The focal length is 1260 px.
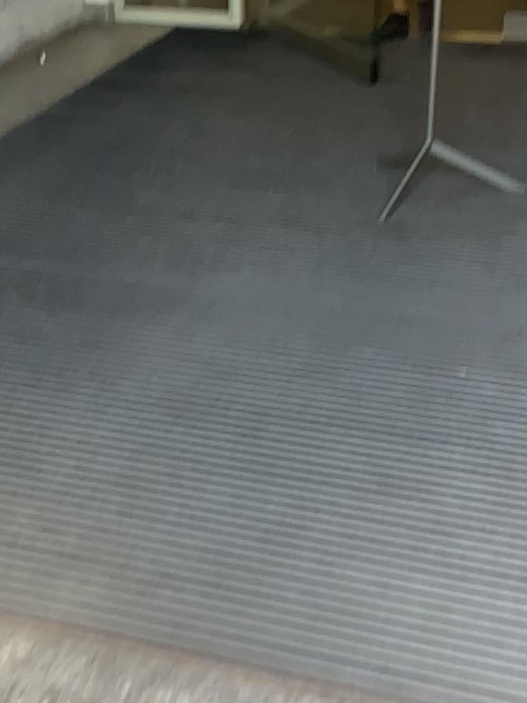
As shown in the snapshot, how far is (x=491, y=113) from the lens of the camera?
181 inches

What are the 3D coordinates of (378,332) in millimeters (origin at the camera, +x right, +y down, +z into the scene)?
(283, -46, 3124)

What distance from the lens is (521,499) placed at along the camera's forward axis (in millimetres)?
2511

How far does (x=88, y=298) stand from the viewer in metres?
3.31

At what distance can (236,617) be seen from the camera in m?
2.17

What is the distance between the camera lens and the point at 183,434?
8.92ft

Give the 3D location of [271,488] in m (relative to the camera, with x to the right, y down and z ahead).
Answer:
(0.02, 0.27, 2.54)

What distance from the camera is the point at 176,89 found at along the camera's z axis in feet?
16.1

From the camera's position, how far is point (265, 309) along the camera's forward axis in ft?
10.6

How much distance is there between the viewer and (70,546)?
235cm

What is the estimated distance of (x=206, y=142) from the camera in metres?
4.37
